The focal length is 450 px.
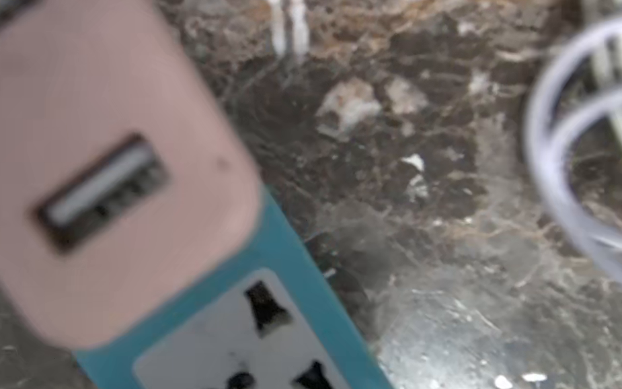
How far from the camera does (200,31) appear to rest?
0.112 meters

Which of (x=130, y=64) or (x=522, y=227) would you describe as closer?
(x=130, y=64)

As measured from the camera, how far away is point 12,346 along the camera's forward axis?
11.0 centimetres

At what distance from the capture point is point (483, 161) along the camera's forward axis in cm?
12.7

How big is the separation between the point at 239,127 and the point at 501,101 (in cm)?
7.0

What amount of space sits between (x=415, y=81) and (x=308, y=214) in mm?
43

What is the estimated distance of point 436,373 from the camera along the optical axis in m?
0.129

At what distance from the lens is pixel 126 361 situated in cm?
8.5

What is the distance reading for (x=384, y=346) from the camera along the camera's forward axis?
126mm

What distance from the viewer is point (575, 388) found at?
0.136 meters

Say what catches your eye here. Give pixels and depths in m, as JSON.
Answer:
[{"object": "pink USB adapter", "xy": [28, 97], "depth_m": 0.037}]

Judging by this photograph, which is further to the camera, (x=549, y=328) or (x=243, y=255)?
(x=549, y=328)

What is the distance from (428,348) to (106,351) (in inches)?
3.35

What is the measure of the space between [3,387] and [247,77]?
9.9 cm

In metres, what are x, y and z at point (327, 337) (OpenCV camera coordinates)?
(0.003, 0.027, 0.092)

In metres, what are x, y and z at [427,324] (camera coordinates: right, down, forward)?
(0.031, 0.034, 0.127)

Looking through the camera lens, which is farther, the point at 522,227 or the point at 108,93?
the point at 522,227

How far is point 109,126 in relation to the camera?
0.039m
